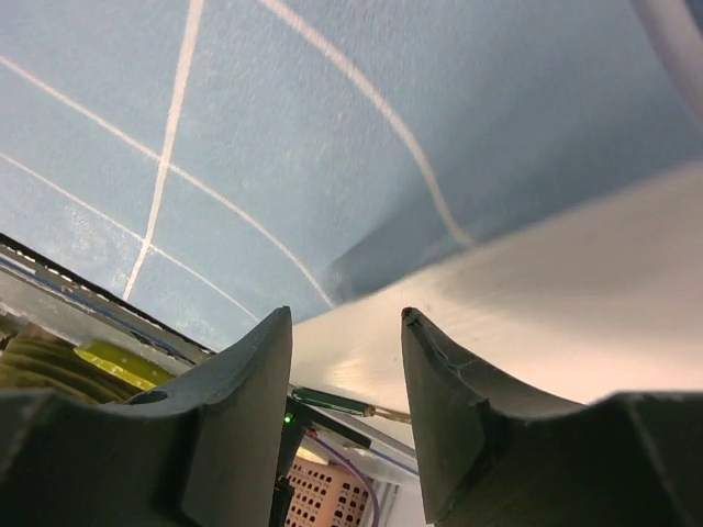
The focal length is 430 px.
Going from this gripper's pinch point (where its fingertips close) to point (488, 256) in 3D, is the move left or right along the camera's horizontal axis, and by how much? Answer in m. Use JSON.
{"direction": "right", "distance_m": 0.042}

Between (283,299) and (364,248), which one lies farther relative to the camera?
(283,299)

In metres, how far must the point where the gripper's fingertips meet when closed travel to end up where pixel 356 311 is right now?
0.046

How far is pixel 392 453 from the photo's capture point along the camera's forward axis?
0.484m

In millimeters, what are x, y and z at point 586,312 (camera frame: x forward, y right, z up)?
(130, 72, -14)

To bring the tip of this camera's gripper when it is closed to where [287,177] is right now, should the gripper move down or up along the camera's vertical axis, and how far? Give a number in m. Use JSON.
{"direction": "up", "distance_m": 0.044}

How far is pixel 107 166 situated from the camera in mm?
171

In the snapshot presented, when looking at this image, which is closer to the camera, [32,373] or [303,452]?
[303,452]

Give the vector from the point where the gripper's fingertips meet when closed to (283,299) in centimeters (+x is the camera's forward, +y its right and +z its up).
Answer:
(6.7, -3.2, 0.0)

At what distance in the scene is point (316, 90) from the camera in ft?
0.328

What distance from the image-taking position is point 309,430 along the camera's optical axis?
0.485 m

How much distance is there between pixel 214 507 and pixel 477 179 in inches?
3.43

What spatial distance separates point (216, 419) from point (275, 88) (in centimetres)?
7.8

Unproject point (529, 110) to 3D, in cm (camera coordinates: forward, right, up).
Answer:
(8.4, 3.5, 3.1)

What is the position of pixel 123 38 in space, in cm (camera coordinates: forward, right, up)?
(10.9, -5.9, 5.8)

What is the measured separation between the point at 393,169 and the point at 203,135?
2.40 inches

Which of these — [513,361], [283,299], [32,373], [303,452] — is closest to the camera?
[513,361]

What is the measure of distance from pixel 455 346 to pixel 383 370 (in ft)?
0.497

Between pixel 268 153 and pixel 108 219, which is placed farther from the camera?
pixel 108 219

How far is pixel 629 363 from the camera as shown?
0.144 meters

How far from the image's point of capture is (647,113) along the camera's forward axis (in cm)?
7.6

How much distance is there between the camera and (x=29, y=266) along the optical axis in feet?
1.284

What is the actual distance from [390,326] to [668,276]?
0.363ft

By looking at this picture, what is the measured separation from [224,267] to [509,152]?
0.155 metres

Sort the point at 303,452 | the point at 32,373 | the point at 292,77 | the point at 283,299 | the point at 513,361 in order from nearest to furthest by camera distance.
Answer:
the point at 292,77
the point at 513,361
the point at 283,299
the point at 303,452
the point at 32,373

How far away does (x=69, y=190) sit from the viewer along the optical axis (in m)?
0.206

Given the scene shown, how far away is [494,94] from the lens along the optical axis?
0.084m
